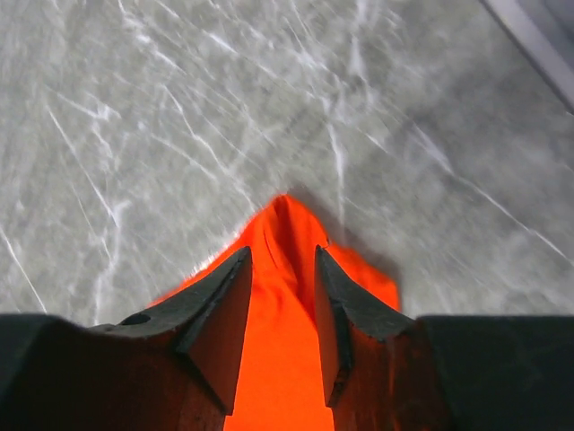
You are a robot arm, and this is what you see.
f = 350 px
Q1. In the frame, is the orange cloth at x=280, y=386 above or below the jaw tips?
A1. Below.

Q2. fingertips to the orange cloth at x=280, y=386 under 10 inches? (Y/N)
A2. Y.

